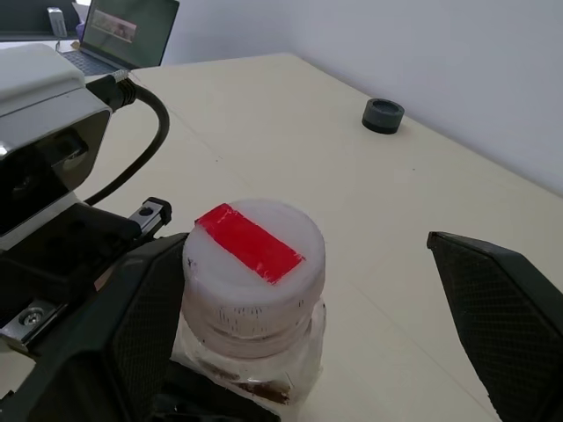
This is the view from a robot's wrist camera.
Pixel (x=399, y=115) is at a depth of 22 in.
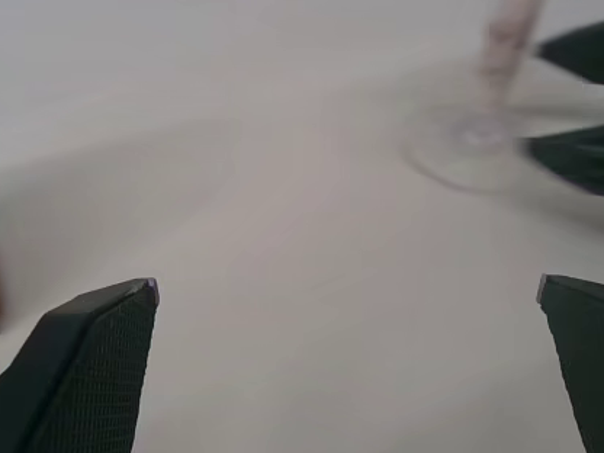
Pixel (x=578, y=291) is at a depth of 4 in.
